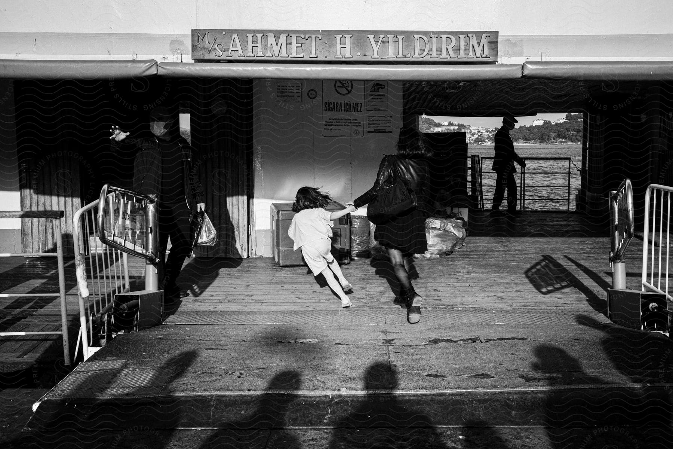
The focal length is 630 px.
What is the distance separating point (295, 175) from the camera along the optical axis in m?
8.35

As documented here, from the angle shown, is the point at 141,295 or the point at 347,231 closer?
the point at 141,295

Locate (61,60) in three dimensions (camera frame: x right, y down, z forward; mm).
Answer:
(-2738, -1628, 6258)

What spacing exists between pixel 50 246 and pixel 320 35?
470 centimetres

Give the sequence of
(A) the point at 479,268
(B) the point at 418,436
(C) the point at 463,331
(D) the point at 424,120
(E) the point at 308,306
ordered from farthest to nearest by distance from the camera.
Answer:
(D) the point at 424,120
(A) the point at 479,268
(E) the point at 308,306
(C) the point at 463,331
(B) the point at 418,436

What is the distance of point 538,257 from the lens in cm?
818

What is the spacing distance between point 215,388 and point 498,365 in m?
1.86

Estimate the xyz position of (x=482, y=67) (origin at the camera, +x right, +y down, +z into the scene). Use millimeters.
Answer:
(1452, -1560, 6250)

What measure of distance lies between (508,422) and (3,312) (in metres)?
4.66

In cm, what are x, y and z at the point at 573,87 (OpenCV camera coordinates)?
(334, -193, 887)

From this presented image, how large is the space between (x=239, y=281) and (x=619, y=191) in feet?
13.4

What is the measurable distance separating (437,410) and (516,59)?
4.49m

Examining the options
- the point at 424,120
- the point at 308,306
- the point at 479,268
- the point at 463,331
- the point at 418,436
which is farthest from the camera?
the point at 424,120

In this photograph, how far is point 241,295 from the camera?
21.5ft

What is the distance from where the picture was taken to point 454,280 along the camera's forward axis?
7043 millimetres

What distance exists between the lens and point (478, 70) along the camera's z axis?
246 inches

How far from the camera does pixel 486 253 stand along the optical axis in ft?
27.9

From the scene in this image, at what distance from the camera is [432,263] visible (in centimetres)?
794

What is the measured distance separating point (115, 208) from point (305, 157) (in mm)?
3825

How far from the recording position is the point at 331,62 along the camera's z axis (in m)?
6.49

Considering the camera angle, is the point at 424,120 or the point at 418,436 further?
the point at 424,120

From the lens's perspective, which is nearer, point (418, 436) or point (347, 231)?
point (418, 436)

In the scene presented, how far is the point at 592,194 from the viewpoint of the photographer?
1250 cm
